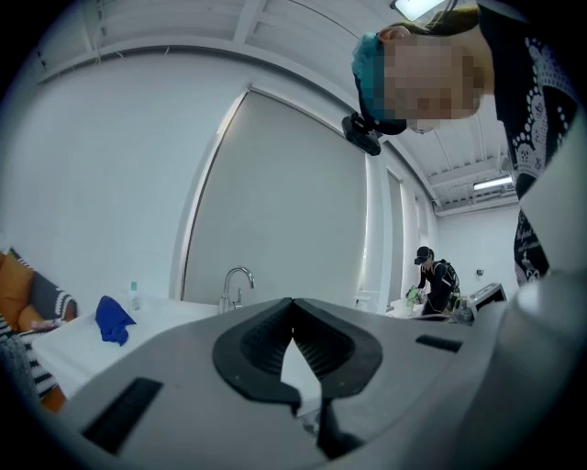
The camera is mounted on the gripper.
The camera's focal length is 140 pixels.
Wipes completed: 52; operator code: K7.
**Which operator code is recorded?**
The recorded operator code is K7.

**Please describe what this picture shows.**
A wide-angle view from a gripper shows a bright room with a white counter, a tap, a crumpled cloth, a person leaning in close at the upper right and another person working in the background.

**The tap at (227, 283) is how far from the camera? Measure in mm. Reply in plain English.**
It's 546mm away.

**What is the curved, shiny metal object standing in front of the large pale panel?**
A tap

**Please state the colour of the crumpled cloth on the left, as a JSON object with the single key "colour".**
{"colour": "blue"}

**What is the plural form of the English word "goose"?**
The plural form of "goose" is "geese".

